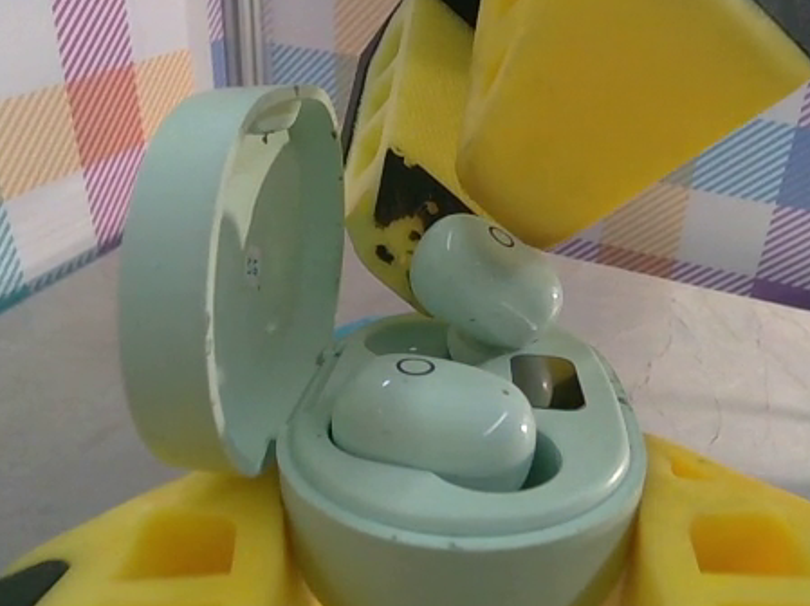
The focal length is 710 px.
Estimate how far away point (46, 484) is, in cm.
44.5
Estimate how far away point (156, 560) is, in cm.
6.5
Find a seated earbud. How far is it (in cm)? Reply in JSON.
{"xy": [442, 417], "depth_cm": 6.5}
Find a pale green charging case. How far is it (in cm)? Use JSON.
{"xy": [415, 558], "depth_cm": 5.8}
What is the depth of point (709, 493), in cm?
7.0
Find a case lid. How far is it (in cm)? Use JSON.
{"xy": [235, 233], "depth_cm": 8.2}
